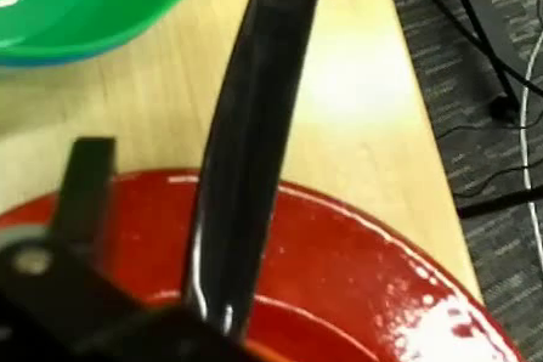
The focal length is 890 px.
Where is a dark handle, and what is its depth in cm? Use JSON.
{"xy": [252, 120], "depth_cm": 20.9}
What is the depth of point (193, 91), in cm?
29.4
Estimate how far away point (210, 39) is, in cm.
30.4
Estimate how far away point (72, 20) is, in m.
0.266
